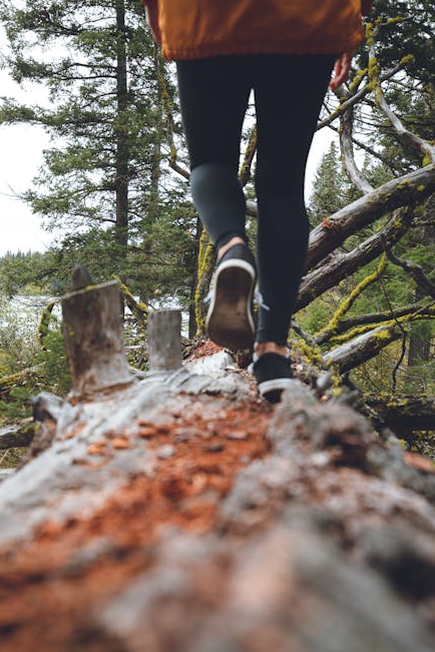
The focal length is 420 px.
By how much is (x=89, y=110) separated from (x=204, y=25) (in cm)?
1231

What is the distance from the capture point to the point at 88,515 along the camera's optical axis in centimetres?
67

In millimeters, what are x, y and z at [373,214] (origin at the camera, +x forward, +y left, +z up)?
(3232, -1199, 853)

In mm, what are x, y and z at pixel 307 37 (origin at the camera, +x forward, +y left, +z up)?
(1316, -277, 887)

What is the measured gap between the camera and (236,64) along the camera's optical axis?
1.41 metres

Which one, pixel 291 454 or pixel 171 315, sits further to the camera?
pixel 171 315

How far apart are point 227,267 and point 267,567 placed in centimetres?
111

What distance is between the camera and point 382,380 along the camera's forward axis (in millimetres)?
6200

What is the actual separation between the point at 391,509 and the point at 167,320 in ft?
3.67

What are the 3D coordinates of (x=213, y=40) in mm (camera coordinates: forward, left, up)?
(1346, 10, 892)

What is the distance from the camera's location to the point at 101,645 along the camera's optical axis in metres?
0.36

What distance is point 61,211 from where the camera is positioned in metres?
11.4

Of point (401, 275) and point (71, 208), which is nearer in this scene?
point (401, 275)

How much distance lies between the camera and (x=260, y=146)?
152 cm

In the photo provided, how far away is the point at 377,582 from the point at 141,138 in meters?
12.4

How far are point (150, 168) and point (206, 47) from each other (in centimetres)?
1182

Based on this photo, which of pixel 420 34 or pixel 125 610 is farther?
pixel 420 34

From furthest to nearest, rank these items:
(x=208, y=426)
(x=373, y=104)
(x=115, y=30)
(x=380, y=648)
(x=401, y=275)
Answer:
1. (x=115, y=30)
2. (x=401, y=275)
3. (x=373, y=104)
4. (x=208, y=426)
5. (x=380, y=648)

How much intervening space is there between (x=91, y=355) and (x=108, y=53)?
12.4 metres

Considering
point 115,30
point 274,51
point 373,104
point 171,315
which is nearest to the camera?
point 274,51

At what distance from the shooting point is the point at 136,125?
433 inches

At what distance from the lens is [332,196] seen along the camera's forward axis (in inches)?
325

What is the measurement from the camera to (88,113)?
38.8 ft
